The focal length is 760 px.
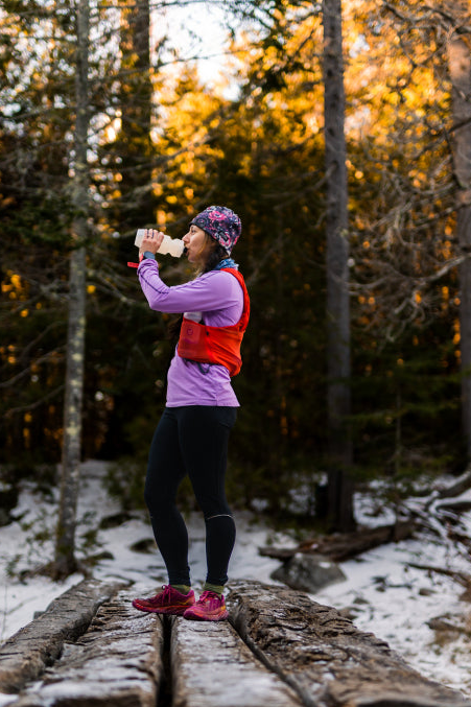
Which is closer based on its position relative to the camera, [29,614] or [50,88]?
[29,614]

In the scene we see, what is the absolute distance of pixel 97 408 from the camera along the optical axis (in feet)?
51.7

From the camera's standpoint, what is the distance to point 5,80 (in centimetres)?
1151

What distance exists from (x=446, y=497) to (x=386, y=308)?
346 cm

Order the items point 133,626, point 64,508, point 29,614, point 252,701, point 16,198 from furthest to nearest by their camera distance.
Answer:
point 16,198 > point 64,508 > point 29,614 > point 133,626 > point 252,701

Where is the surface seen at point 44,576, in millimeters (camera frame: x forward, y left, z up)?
(10364, 2623, -3067)

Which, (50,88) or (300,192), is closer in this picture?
(50,88)

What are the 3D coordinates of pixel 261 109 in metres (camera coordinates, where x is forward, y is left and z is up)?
(12.77, -0.43, 4.07)

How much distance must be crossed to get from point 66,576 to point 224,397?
24.0 ft

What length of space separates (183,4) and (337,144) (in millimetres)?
3956

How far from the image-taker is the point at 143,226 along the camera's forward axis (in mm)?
13280

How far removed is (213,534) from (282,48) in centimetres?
813

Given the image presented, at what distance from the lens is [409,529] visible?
474 inches

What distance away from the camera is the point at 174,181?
491 inches

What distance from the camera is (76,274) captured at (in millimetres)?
10782

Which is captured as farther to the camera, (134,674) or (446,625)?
(446,625)

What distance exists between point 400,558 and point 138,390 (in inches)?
196

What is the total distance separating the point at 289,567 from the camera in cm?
1049

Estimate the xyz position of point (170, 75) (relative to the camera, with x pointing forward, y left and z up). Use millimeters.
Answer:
(11609, 980, 4201)

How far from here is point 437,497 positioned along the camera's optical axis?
42.9ft

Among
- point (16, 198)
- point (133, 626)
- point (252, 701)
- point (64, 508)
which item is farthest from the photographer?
point (16, 198)

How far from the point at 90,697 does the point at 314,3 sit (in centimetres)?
1022

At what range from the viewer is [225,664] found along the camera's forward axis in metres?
2.56
